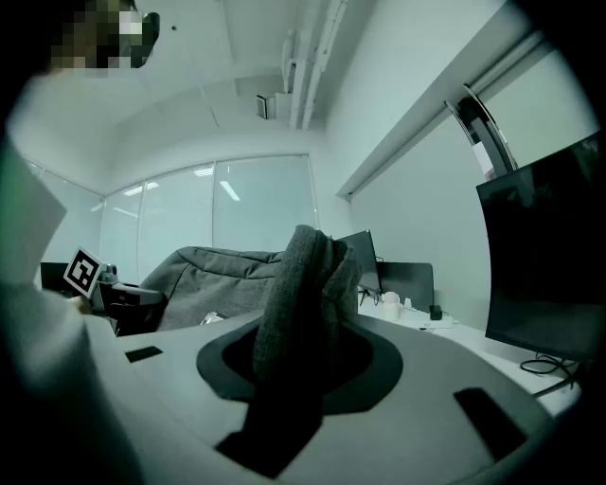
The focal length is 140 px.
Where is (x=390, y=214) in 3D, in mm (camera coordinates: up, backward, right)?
(192, -970, 655)

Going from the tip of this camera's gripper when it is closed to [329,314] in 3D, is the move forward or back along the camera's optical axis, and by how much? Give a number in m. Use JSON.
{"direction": "back", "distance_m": 0.028}

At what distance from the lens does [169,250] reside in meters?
1.317

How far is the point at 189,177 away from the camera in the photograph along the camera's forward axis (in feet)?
4.661

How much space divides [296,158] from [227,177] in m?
0.858

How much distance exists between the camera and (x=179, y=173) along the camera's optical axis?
1407mm

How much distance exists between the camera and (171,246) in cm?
132.4

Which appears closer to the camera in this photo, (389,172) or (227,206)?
(389,172)

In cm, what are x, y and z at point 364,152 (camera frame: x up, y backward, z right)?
(66.6, -94.7, 46.4)

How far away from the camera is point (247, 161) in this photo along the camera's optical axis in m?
1.533

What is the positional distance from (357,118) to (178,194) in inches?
81.97

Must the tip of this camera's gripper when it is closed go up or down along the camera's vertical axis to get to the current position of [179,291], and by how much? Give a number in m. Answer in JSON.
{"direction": "down", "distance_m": 0.050}

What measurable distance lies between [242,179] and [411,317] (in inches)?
74.11

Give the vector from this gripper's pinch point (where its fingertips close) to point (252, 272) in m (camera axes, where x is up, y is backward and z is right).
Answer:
(-0.008, -0.153, -0.090)

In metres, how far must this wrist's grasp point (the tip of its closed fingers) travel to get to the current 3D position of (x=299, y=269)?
0.044

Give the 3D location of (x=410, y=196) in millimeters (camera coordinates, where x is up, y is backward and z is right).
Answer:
(277, -766, 681)

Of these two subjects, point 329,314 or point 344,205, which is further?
point 344,205

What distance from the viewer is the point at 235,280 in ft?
0.825

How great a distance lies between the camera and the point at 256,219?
1484 millimetres

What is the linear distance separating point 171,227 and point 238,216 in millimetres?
868

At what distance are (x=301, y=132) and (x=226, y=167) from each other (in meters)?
1.069

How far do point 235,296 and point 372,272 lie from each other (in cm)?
73.9

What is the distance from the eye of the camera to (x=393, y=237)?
3.150ft

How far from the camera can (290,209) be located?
154.5 centimetres

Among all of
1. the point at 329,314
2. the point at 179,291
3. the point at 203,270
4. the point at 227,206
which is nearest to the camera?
the point at 329,314

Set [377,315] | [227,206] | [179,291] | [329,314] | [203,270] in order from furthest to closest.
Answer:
[227,206]
[377,315]
[203,270]
[179,291]
[329,314]
